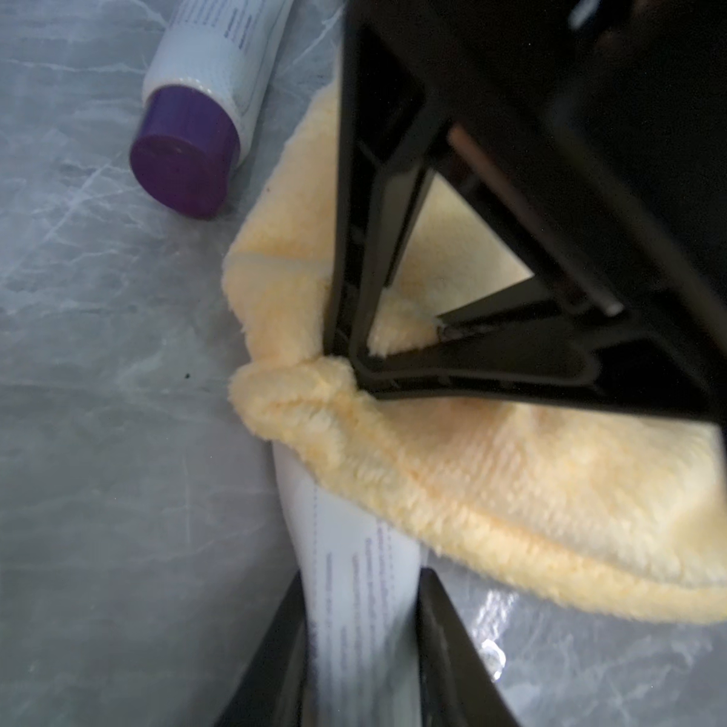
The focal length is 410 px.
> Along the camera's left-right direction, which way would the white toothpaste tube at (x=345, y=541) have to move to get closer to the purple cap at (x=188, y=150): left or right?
Left.
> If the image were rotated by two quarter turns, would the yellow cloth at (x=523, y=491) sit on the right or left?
Left.
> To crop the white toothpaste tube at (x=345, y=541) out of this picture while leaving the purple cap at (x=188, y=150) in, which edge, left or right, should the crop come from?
Right.
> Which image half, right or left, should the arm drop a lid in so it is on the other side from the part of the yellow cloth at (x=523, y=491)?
Left.
